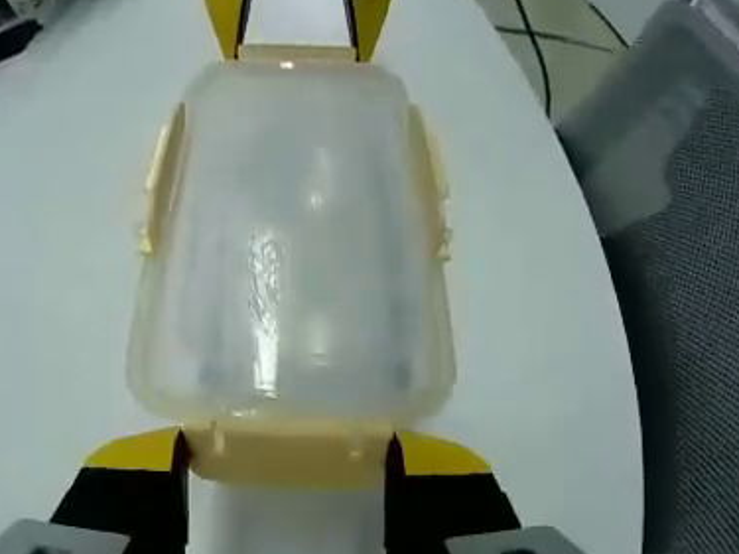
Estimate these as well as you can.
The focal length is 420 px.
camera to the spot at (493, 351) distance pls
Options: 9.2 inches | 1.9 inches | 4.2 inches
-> 9.2 inches
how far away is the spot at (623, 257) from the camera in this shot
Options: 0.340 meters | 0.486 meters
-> 0.340 meters
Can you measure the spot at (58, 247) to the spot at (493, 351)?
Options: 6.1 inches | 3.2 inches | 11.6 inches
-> 11.6 inches
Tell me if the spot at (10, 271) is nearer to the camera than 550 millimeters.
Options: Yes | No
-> Yes
